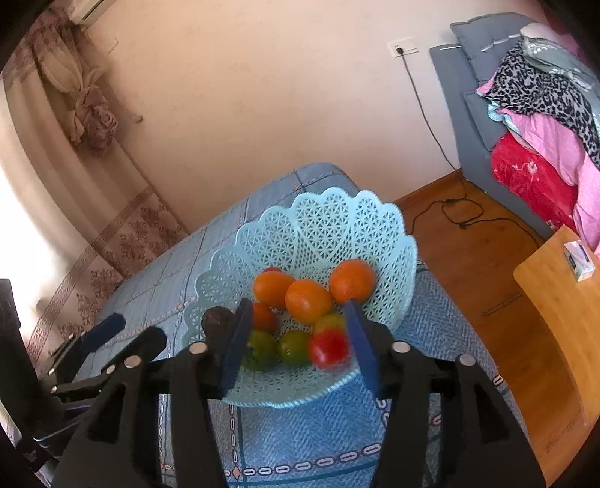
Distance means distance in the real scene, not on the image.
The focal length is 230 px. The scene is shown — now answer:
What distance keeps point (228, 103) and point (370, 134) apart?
724mm

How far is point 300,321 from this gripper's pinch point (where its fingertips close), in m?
0.06

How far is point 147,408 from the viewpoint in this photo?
0.05 meters

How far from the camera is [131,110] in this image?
806 mm

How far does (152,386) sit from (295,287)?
136 mm

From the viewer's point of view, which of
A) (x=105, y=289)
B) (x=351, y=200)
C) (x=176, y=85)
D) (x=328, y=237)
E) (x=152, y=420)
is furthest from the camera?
(x=176, y=85)

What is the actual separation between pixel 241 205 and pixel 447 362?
19.63 inches

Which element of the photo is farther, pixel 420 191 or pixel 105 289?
pixel 420 191

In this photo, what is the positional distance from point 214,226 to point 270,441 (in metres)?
0.47

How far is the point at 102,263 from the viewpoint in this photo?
0.62m

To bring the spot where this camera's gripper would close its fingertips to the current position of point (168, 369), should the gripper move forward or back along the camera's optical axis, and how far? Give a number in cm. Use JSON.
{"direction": "back", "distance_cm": 6.2}

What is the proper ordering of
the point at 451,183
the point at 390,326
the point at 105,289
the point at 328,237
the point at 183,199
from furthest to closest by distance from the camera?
the point at 451,183, the point at 183,199, the point at 105,289, the point at 328,237, the point at 390,326

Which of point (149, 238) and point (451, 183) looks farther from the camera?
point (451, 183)

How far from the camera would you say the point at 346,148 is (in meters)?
1.09

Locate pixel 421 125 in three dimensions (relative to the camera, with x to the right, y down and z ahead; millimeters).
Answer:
(696, -679, 1025)

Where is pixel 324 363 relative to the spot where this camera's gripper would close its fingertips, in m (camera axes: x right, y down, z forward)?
(0.017, 0.038, 0.004)

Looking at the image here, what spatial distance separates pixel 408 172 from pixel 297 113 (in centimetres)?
71.4

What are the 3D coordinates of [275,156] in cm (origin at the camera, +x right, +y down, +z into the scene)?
(-10.8, -44.6, 107.8)

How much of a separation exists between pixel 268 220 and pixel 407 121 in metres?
1.17

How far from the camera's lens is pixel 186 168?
1051 millimetres

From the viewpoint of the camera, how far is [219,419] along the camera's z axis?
0.16m

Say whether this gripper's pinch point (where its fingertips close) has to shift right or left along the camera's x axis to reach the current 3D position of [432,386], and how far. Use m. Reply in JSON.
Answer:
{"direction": "right", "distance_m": 0.048}

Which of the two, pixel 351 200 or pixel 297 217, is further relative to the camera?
pixel 297 217

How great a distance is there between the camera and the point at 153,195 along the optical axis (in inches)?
41.36

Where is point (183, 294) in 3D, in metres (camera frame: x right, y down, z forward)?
(-0.195, 0.082, 0.355)

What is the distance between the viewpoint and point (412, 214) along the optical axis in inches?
49.07

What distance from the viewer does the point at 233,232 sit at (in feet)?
1.39
